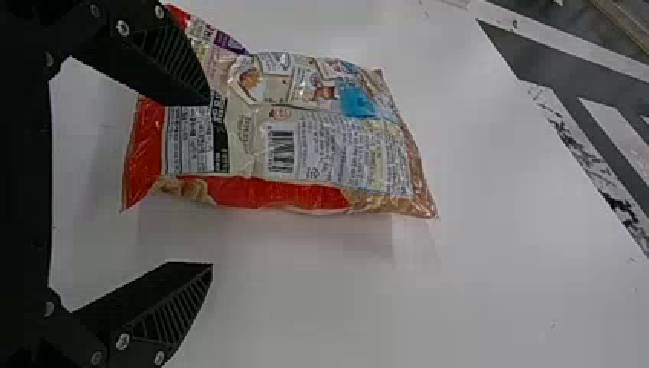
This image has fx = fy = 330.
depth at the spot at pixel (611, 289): 333 mm
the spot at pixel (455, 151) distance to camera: 371 mm
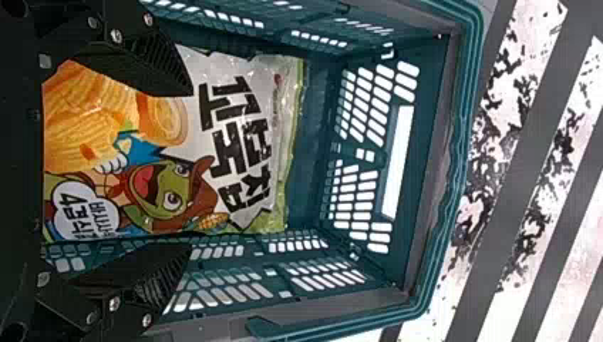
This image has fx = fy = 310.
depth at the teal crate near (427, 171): 203 mm
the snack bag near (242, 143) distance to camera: 252 mm
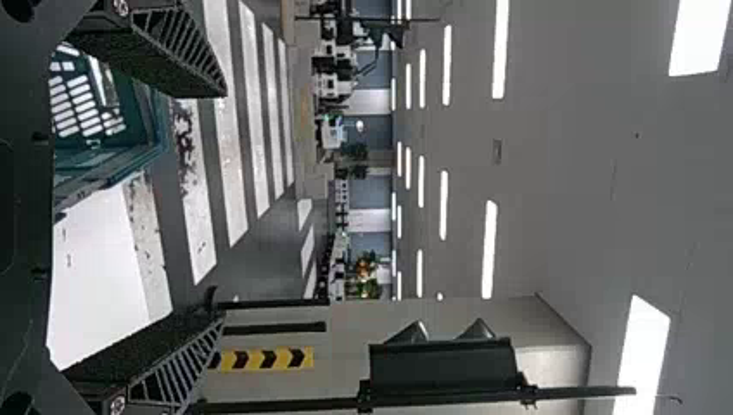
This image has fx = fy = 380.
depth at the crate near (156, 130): 432 mm
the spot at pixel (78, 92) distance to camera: 416 mm
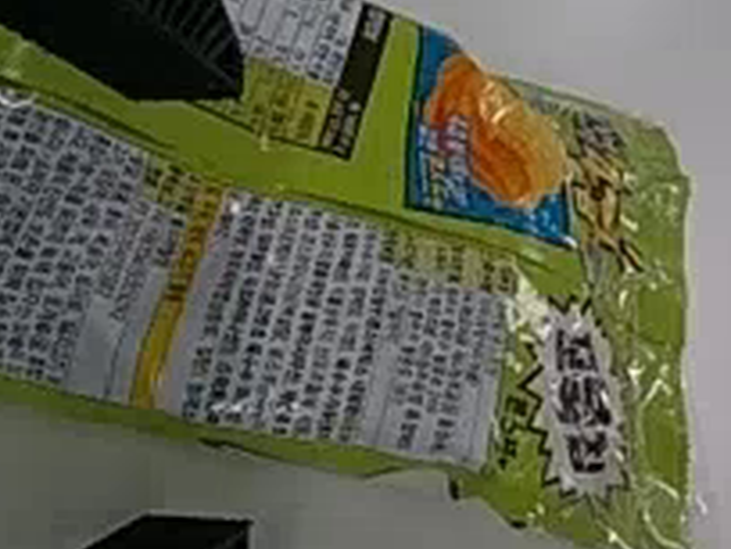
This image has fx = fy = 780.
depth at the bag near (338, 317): 188 mm
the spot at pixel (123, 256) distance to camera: 190 mm
